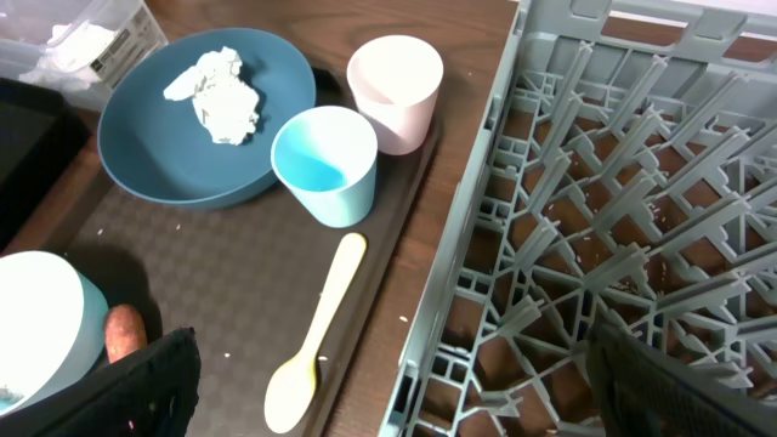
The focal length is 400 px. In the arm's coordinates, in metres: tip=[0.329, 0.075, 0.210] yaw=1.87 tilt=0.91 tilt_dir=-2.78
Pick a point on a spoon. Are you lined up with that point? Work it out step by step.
Spoon: at (293, 381)
Where the gripper would land, going straight down: (403, 392)
Error right in the image: about -0.085 m
Error up in the image: about 0.013 m
Image right, in the arm's axes = (cos(yaw), sin(yaw)) = (cos(1.87), sin(1.87)) = (-0.295, 0.956)
Image up, in the arm's axes = (-sin(yaw), cos(yaw)) = (-0.956, -0.295)
Move = error right * image right + error up * image up = -0.085 * (-0.295, 0.956) + 0.013 * (-0.956, -0.295) = (0.013, -0.085) m
Goal = tip + move = (0.329, 0.075) + (0.013, -0.085) = (0.342, -0.010) m
Length of the move = sqrt(0.013^2 + (-0.085)^2) = 0.086 m
Lined up (within 0.02 m)? 0.086 >= 0.02, so no
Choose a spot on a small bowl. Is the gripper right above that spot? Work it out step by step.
Small bowl: at (179, 170)
Where the gripper would land, going straight down: (403, 392)
Error right in the image: about -0.218 m
Error up in the image: about 0.201 m
Image right, in the arm's axes = (cos(yaw), sin(yaw)) = (cos(1.87), sin(1.87)) = (-0.295, 0.956)
Image up, in the arm's axes = (-sin(yaw), cos(yaw)) = (-0.956, -0.295)
Move = error right * image right + error up * image up = -0.218 * (-0.295, 0.956) + 0.201 * (-0.956, -0.295) = (-0.128, -0.268) m
Goal = tip + move = (0.329, 0.075) + (-0.128, -0.268) = (0.201, -0.193) m
Length of the move = sqrt((-0.128)^2 + (-0.268)^2) = 0.297 m
Lined up (within 0.02 m)? 0.297 >= 0.02, so no
